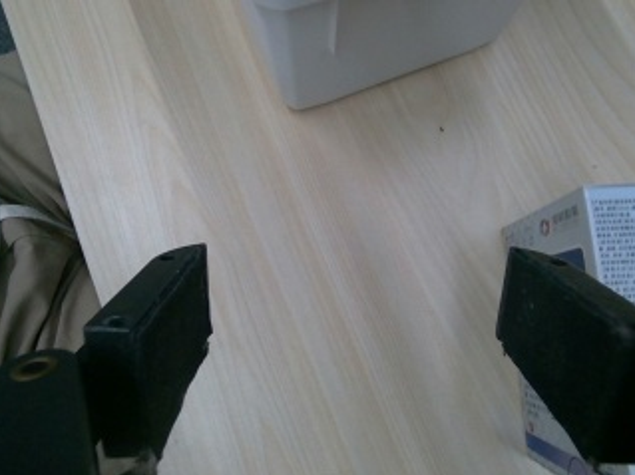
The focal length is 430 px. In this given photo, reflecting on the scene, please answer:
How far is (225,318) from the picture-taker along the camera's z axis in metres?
0.262

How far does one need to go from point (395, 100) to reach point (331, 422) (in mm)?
208

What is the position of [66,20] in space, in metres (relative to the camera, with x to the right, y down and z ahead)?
(-0.174, -0.150, 0.295)

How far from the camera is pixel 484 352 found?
0.262 meters

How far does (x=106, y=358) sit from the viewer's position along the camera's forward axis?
0.066m

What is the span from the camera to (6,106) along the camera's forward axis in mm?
362

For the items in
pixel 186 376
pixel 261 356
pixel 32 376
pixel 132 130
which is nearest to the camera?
pixel 32 376

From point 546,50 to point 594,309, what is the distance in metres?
0.288

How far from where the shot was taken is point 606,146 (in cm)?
28.6

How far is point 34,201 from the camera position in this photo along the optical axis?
1.216 feet

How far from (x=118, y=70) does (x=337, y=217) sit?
0.586 feet

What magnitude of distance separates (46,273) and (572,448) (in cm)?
37.2

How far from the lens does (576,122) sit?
0.948 feet

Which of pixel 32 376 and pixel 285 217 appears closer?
pixel 32 376

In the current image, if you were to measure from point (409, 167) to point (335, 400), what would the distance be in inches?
5.98

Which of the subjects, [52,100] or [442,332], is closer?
[442,332]

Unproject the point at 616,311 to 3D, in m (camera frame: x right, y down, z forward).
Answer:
(0.049, 0.012, 0.071)

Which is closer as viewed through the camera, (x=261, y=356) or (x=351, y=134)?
(x=261, y=356)

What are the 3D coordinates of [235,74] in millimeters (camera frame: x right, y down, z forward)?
(-55, -110, 291)

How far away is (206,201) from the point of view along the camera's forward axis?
274 millimetres

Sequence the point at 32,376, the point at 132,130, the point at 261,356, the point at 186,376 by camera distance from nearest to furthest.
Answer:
the point at 32,376
the point at 186,376
the point at 261,356
the point at 132,130

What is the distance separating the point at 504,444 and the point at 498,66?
9.53 inches

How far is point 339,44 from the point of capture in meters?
0.212
